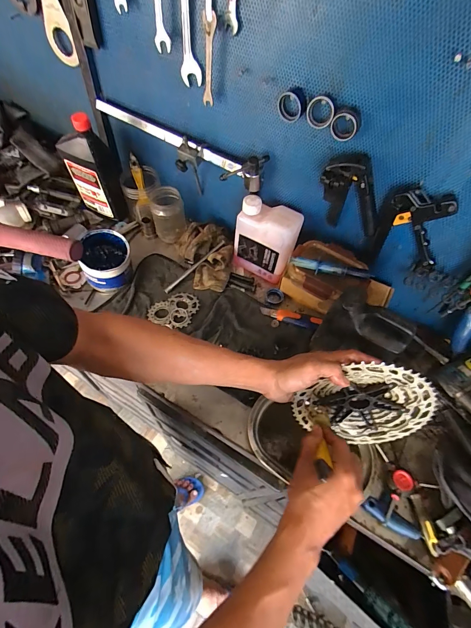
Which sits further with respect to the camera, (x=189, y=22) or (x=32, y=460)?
(x=189, y=22)

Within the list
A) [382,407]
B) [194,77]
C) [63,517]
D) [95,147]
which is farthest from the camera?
[95,147]

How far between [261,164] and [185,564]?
76.5 centimetres

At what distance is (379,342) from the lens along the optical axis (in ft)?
1.611

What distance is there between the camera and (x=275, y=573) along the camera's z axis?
1.055ft

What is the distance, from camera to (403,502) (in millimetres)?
503

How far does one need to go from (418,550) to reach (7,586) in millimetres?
548

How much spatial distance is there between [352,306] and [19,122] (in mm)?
945

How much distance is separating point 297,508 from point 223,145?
60.6cm

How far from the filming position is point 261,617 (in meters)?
0.301

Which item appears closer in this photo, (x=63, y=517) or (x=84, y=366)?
(x=63, y=517)

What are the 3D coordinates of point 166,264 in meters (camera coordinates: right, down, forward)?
(-0.163, -0.118, 0.723)

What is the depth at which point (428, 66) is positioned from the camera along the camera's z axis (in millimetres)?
370

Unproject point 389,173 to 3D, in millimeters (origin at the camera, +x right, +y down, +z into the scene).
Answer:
(239, -218, 477)

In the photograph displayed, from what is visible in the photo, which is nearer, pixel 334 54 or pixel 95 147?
pixel 334 54

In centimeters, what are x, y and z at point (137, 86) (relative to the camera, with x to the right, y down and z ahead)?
(-19.0, -44.2, 59.6)

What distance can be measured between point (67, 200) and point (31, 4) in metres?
0.350

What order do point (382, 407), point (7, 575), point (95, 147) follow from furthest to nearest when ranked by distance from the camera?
point (95, 147)
point (382, 407)
point (7, 575)

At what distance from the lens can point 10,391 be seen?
0.219m

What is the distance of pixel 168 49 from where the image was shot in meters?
0.494

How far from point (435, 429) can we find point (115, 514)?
54.9 centimetres

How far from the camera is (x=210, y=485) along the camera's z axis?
122.3 centimetres

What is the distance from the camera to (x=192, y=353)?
1.352 feet
